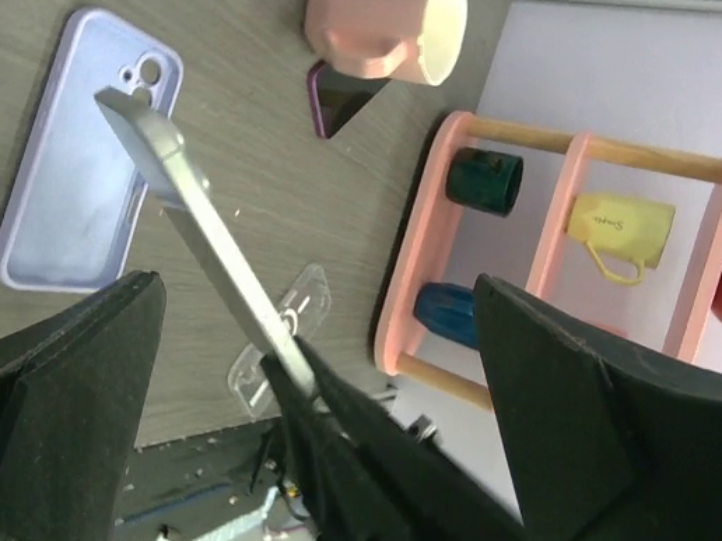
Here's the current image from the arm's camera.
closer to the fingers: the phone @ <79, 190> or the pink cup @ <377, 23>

That would be the phone.

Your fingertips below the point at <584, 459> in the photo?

No.

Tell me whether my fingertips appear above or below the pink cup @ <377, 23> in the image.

In the image, the fingertips are below the pink cup @ <377, 23>.

